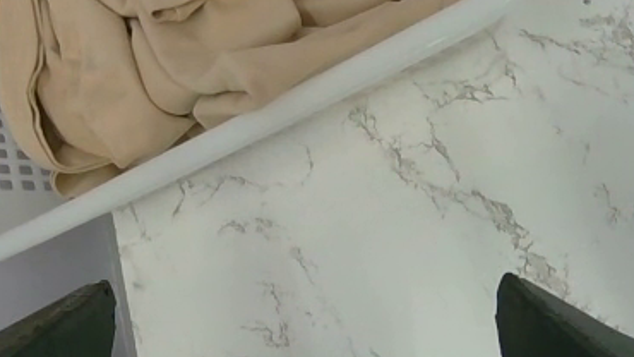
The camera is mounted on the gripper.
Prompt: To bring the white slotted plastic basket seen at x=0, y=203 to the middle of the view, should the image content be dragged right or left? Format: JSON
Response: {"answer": "right"}

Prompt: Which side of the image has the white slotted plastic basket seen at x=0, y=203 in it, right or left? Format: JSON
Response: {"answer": "left"}

